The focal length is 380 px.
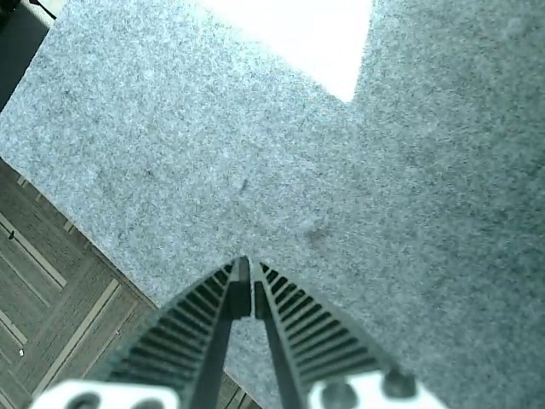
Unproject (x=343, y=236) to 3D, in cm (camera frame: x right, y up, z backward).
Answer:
(5.0, -2.2, -26.6)

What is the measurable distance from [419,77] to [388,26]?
4.1 centimetres

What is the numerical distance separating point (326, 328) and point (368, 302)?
177mm

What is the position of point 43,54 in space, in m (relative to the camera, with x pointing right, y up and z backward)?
(-0.202, 0.134, -0.343)

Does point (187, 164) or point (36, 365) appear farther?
point (36, 365)

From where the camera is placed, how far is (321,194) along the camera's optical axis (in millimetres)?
271

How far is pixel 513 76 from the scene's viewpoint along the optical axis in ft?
0.786

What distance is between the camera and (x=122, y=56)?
12.60 inches

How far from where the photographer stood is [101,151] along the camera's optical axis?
1.060 ft

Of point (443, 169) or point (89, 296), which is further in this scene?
point (89, 296)

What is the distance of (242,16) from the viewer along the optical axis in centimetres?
29.1

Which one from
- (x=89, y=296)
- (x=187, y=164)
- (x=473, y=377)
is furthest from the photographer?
(x=89, y=296)

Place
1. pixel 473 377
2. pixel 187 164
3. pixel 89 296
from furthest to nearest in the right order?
pixel 89 296 → pixel 187 164 → pixel 473 377

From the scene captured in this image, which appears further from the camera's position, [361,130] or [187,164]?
[187,164]

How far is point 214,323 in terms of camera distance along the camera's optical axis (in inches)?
3.98

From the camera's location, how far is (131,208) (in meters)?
0.314

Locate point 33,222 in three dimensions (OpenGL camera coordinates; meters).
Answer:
(-0.758, -0.057, -1.234)

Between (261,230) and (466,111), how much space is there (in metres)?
0.158

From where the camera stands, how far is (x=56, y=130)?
0.336 meters

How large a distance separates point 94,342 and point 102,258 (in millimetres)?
253

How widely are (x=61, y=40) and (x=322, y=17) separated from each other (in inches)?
9.03

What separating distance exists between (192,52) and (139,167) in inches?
3.95

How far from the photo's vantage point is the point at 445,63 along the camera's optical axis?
0.823 ft
